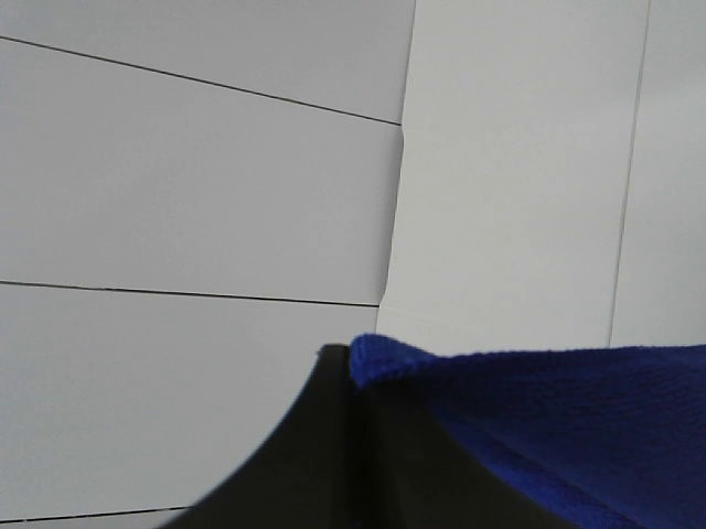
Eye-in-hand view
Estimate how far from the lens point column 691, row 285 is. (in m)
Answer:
It's roughly 0.565 meters from the lens.
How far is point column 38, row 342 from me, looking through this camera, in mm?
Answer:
Roughly 1006 millimeters from the viewpoint.
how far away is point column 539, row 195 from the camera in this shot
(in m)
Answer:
I'd estimate 0.782 meters.
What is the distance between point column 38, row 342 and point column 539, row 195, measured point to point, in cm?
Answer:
I get 90.7 centimeters.
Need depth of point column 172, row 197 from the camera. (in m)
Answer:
About 1.075 meters.
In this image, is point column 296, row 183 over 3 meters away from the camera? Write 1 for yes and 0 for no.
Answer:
0
